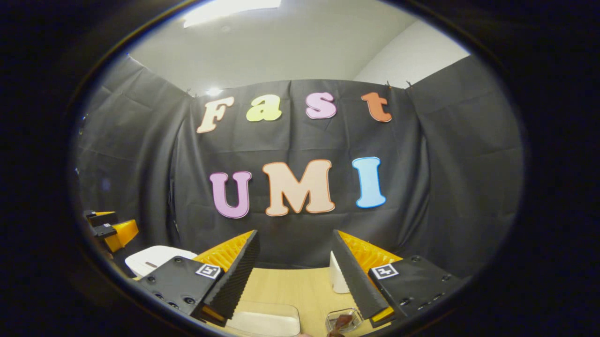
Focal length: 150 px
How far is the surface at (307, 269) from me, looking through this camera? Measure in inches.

Roughly 25.2 in

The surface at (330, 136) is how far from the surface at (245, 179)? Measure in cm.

Roughly 57.3 cm

